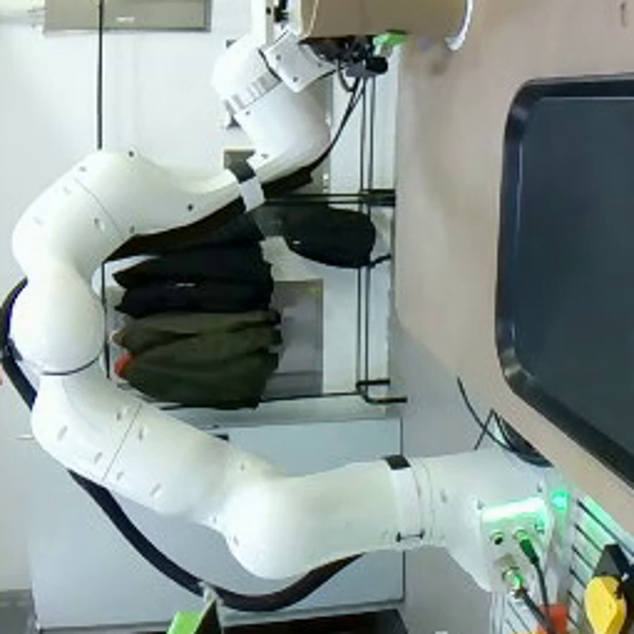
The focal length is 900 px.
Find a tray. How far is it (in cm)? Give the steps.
Pixel: (625, 165)
Edge pixels: (608, 466), (628, 76)
Apparent span = √((628 − 608)² + (466 − 76)²) = 391 px
True span ≈ 26.5 cm
Depth = focal length × true span / apparent span = 900 × 26.5 / 391 = 61.0 cm
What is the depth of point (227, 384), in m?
4.163
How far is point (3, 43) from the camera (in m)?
3.699
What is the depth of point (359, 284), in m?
4.527
